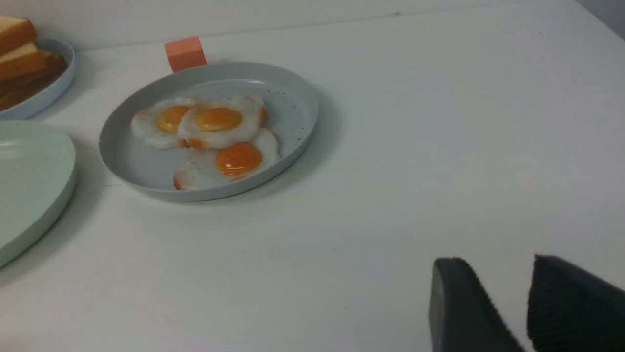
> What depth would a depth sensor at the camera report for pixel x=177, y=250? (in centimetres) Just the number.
30.0
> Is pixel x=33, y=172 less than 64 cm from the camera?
Yes
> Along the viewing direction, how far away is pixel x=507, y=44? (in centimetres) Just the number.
46.9
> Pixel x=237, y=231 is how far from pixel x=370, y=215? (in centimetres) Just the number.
9.4
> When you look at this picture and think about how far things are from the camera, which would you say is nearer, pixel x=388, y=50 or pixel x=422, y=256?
pixel x=422, y=256
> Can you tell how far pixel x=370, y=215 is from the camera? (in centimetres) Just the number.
31.0
